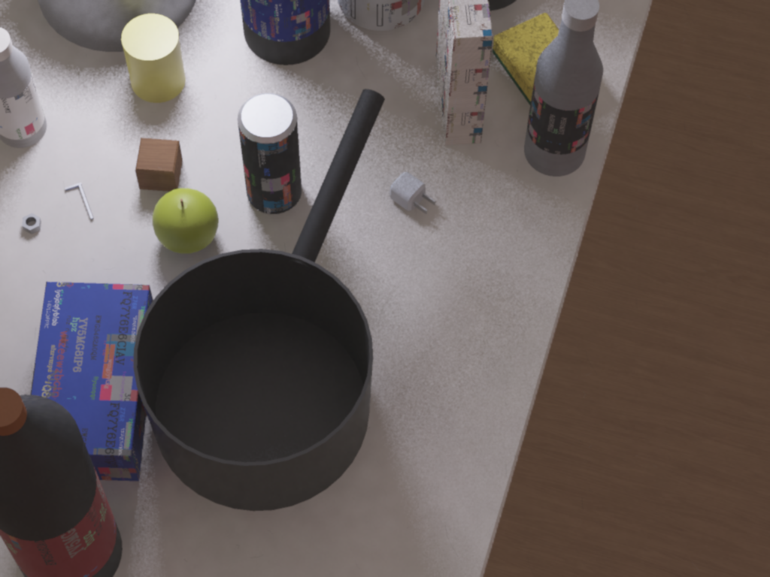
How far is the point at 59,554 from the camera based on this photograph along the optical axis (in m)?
1.320

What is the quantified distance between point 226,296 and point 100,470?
0.626ft

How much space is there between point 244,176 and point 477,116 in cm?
22.8

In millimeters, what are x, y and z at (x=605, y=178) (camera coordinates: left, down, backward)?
(-356, -178, -2714)

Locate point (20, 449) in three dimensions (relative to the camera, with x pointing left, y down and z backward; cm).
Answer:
(25.7, 11.4, -118.9)

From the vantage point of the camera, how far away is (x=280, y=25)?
5.308ft

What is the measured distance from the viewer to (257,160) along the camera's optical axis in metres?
1.510

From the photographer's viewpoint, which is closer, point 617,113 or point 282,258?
point 282,258

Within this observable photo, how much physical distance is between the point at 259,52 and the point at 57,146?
220 mm

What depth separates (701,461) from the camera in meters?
2.490

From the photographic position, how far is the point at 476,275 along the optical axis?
1570 millimetres

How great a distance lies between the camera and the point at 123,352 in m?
1.464

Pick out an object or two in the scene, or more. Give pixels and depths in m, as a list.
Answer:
- box (95,368): 1.457 m
- plug (409,192): 1.581 m

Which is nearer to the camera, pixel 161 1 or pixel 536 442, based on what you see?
pixel 161 1

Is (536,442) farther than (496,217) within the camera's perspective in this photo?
Yes

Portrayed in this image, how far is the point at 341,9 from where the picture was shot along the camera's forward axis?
170.0 centimetres

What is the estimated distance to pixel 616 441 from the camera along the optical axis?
2.504 m

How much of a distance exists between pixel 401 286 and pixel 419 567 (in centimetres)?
27.1
